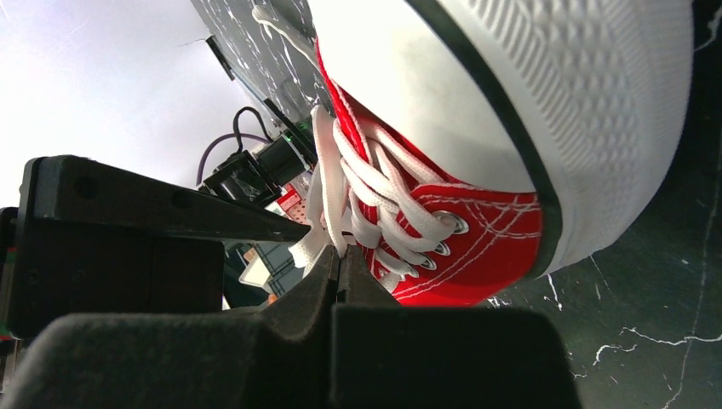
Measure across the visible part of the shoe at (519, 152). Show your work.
Real span ≈ 9.6 cm
Endpoints: (318, 152), (673, 152)
Span in pixels = 673 - 318 = 355 px
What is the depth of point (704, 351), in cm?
11.2
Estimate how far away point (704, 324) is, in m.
0.105
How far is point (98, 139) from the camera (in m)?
0.657
